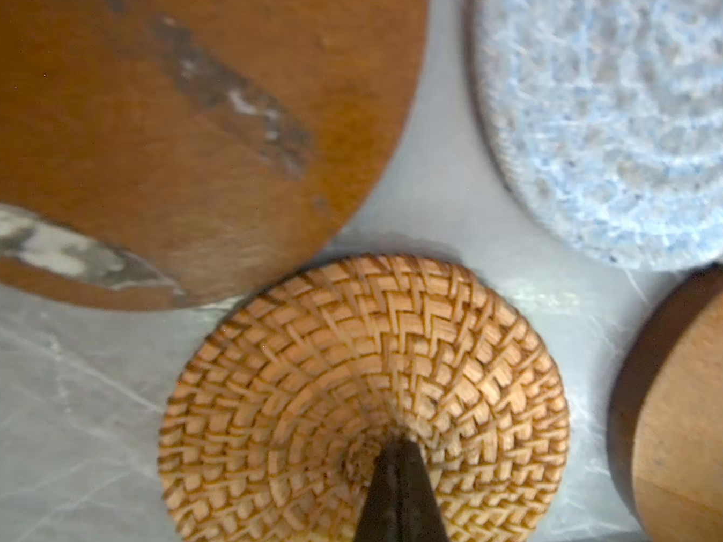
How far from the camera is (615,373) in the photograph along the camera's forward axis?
0.320 feet

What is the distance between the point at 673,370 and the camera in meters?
0.09

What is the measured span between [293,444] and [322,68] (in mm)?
80

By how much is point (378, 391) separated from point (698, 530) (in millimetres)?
106

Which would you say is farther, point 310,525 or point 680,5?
point 310,525

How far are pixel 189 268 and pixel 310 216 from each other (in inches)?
1.02

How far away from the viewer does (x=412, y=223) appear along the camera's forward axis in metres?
0.09

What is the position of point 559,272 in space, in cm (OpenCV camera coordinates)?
(5.2, 0.0, 8.9)

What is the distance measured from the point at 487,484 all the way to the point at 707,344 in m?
0.07

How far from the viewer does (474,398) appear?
0.09m

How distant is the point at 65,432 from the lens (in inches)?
3.90

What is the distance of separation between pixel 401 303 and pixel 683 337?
0.07 m

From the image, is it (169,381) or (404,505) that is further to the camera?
(169,381)

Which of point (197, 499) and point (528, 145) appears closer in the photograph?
point (528, 145)

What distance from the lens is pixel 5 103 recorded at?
0.221ft

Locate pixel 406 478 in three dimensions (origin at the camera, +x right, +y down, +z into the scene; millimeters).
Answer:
(10, 42, 79)

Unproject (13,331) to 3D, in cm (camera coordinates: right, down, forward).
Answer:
(-7.8, 1.3, 9.2)

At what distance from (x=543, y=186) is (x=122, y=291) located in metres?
0.09

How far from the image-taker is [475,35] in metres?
0.07

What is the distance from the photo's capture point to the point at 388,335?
0.09m

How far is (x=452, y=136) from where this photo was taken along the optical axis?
3.11 inches
